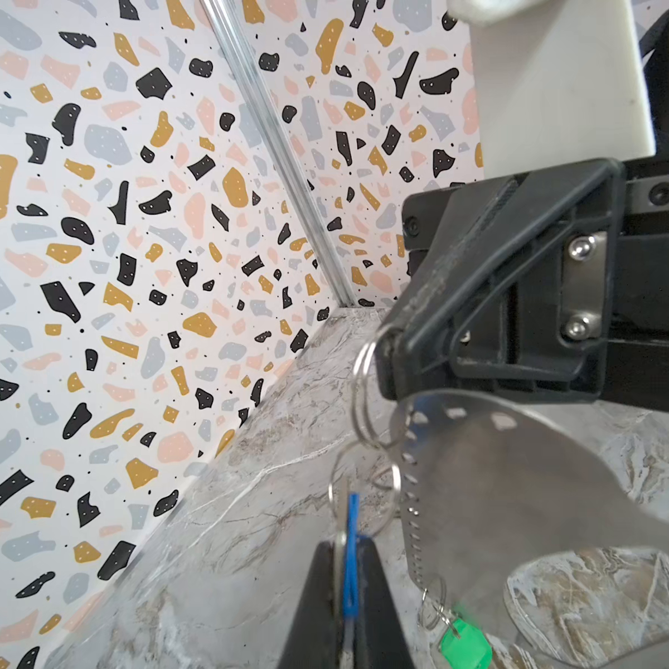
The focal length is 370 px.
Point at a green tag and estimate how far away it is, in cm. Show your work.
Pixel: (470, 644)
Endpoints: (440, 644), (489, 644)
Size in the image = 489 - 440 = 49 px
Actual size ≈ 4.4 cm
Depth = focal length * actual size / size in the image = 370 * 4.4 / 49 = 33.2 cm
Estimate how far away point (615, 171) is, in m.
0.098
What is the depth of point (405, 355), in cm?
7.4
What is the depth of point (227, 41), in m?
0.661
